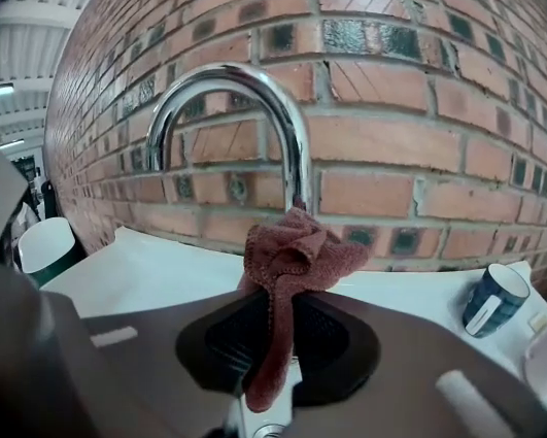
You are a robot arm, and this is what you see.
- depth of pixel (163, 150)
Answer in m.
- ~0.114 m
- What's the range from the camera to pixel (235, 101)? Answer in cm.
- ~15.9 cm
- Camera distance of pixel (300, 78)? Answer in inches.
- ~5.1 in
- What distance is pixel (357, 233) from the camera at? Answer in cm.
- ~17.9 cm
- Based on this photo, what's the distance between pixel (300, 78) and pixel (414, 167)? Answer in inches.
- ~6.4 in
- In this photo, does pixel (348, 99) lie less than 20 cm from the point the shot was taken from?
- yes
